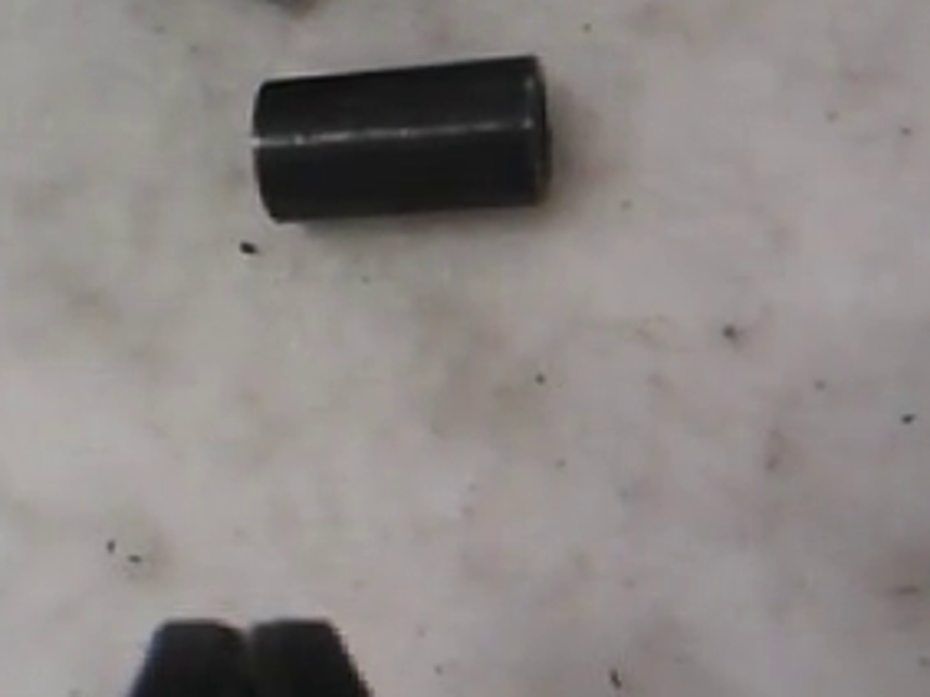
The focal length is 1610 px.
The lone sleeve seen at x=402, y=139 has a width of 1.7 centimetres.
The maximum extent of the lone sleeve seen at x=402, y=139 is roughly 3.5 centimetres.
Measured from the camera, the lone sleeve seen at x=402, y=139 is 18.8 centimetres away.
